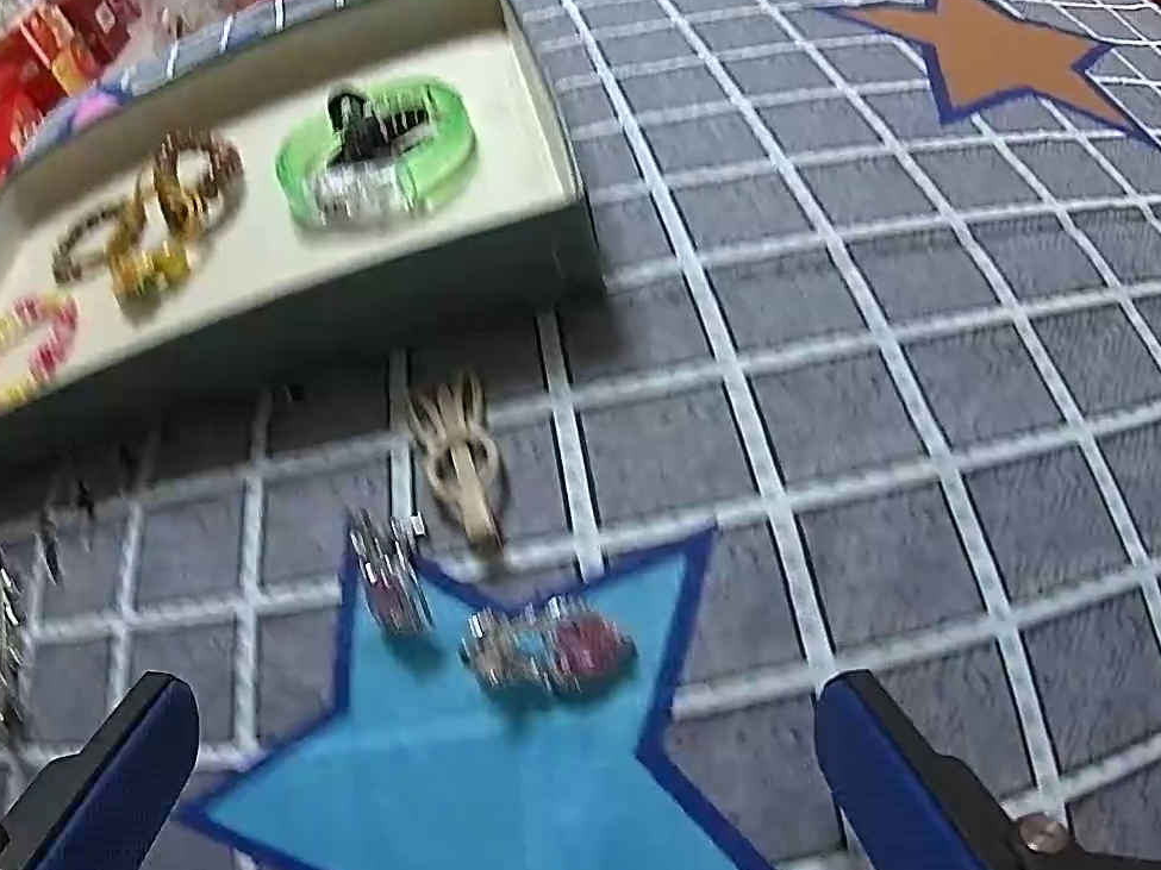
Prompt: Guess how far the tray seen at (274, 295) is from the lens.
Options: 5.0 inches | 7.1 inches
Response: 7.1 inches

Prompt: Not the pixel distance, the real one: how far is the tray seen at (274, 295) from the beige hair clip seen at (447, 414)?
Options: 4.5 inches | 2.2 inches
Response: 2.2 inches

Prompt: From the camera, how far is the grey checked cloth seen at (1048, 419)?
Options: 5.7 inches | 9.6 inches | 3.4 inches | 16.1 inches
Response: 5.7 inches

